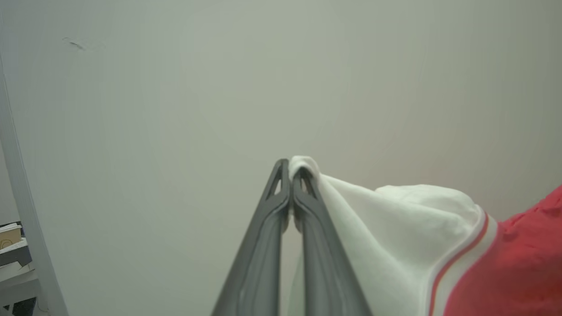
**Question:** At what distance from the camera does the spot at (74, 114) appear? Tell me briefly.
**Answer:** Somewhere near 0.339 m.

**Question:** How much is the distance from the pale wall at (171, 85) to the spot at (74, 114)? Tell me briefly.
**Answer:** I'd say 0.161 m.

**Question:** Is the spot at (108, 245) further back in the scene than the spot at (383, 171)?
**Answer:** yes

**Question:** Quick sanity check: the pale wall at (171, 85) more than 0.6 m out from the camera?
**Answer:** no

